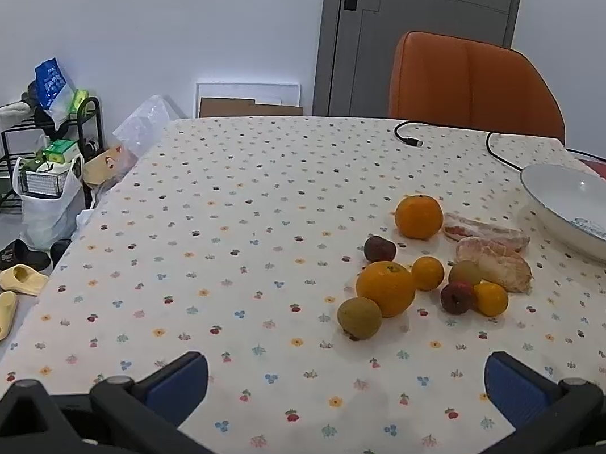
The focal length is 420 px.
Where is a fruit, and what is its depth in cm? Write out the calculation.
Position in the image: (420, 218)
Opposite edges: (395, 217), (443, 217)
Size in the image = 443 - 395 = 48 px
Physical size ≈ 4.4 cm
Depth = focal length * physical size / size in the image = 420 * 4.4 / 48 = 38.5 cm
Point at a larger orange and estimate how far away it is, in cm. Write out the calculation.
Position in the image: (382, 282)
Opposite edges: (365, 268), (409, 305)
Size in the image = sqrt((409 - 365)^2 + (305 - 268)^2) = 57 px
Physical size ≈ 3.9 cm
Depth = focal length * physical size / size in the image = 420 * 3.9 / 57 = 28.7 cm
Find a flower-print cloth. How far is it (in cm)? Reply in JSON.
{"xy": [225, 248], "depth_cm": 33.4}
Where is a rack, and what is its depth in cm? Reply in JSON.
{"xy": [89, 113], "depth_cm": 155.0}
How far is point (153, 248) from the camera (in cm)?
32.1
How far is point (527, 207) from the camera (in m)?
0.474
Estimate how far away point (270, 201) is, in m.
0.410
